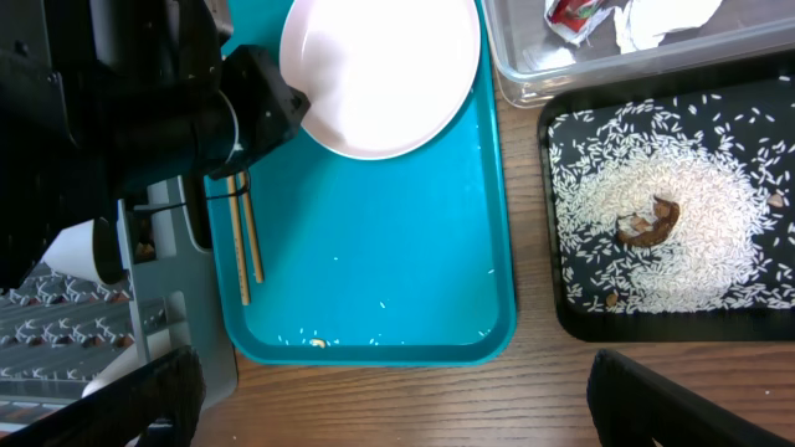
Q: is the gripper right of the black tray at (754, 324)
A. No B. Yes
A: A
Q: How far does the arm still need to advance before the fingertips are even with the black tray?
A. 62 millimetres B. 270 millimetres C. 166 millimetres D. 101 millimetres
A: C
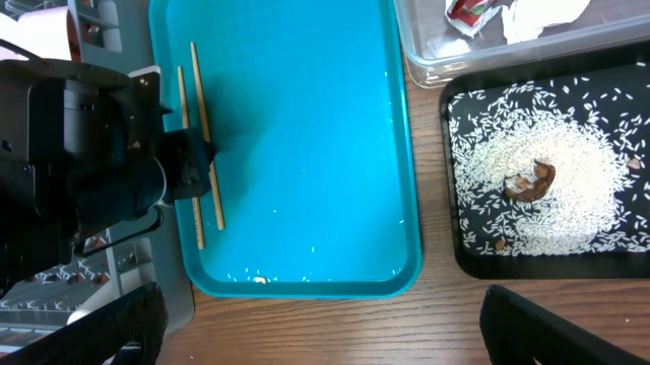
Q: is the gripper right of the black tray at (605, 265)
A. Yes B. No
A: B
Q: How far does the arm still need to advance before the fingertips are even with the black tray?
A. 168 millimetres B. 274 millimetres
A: A
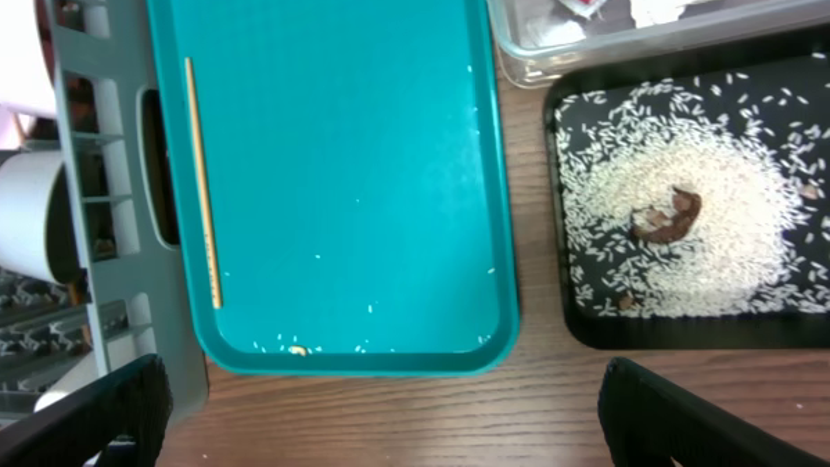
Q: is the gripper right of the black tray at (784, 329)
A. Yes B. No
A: B
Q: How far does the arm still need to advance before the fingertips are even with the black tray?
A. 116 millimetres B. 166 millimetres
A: B
